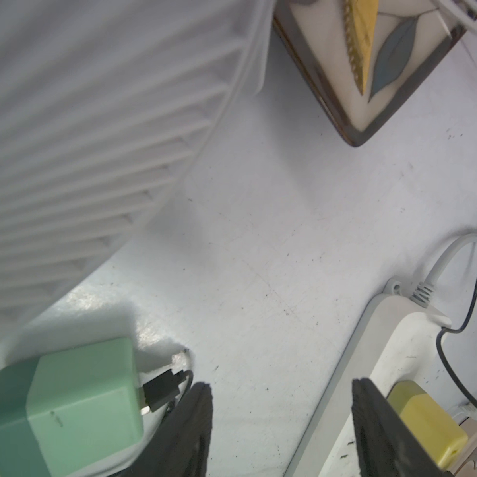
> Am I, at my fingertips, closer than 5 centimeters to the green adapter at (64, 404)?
No
